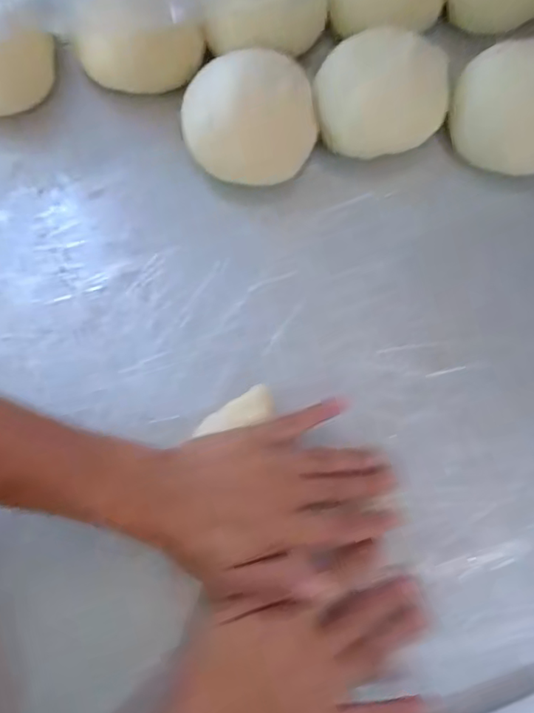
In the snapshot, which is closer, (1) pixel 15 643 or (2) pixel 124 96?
(1) pixel 15 643

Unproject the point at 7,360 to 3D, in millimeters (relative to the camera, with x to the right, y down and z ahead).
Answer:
(-183, 3, 400)

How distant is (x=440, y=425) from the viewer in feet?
1.255

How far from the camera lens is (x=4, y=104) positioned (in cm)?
44.4

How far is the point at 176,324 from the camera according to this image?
40.6 cm

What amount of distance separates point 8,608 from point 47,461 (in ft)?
0.462

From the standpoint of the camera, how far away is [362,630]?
0.324m

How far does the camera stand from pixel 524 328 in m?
0.408

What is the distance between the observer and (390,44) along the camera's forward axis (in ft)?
1.343

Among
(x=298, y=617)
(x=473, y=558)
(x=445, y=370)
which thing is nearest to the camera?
(x=298, y=617)

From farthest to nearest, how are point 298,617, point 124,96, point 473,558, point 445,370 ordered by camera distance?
point 124,96, point 445,370, point 473,558, point 298,617

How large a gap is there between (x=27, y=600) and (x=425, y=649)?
26.5cm

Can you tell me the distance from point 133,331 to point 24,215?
0.124 m

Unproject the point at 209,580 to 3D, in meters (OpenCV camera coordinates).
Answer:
(-0.032, 0.126, 0.309)

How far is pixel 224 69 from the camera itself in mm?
408

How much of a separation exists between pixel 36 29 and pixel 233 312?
22.2cm

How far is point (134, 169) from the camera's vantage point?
17.27 inches

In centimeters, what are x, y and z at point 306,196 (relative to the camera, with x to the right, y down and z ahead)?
(3.0, -11.9, 43.1)

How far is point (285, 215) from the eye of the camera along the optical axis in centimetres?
42.9

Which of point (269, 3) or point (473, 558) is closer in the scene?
point (473, 558)

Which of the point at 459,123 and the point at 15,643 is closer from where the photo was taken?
the point at 15,643

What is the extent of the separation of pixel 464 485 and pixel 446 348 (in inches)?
3.76

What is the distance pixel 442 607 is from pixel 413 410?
129 millimetres
